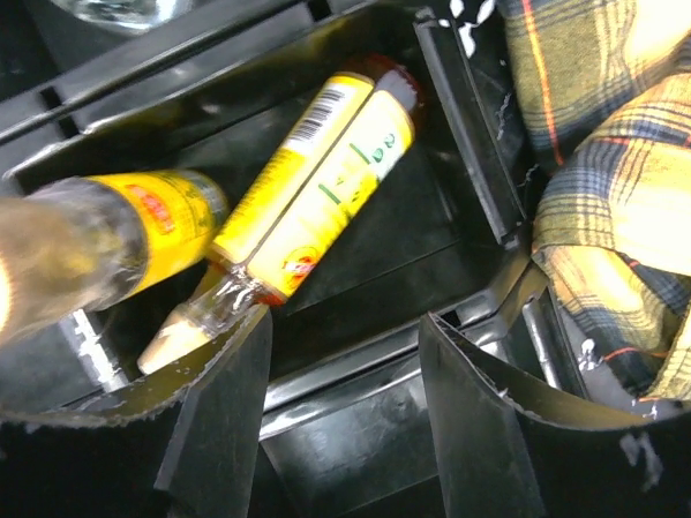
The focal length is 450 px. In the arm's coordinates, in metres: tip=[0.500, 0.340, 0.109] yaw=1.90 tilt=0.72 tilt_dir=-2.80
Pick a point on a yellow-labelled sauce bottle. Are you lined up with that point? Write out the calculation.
Yellow-labelled sauce bottle: pixel (355, 130)
Going straight down, the gripper lands at: (344, 275)
Error right in the image ≈ 0.006 m
Error up in the image ≈ 0.066 m
Image right, in the arm's axes = (cos(yaw), sin(yaw)) = (cos(1.90), sin(1.90)) = (-0.323, 0.946)
Image up, in the arm's axes = (-sin(yaw), cos(yaw)) = (-0.946, -0.323)
Move = error right * image right + error up * image up = 0.006 * (-0.323, 0.946) + 0.066 * (-0.946, -0.323) = (-0.064, -0.016) m
New position = tip + move = (0.500, 0.340) + (-0.064, -0.016) = (0.436, 0.324) m
Length of the move = sqrt((-0.064)^2 + (-0.016)^2) = 0.066 m
Lined up (within 0.02 m)? 0.066 >= 0.02, so no
